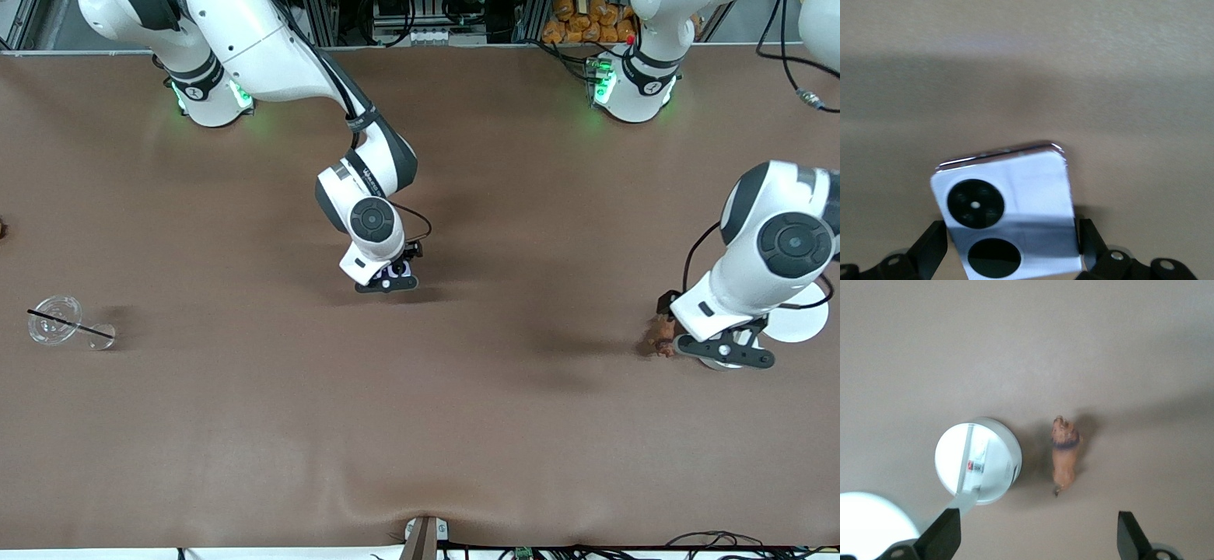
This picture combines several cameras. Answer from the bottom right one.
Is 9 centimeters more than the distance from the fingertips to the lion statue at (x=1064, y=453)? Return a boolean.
False

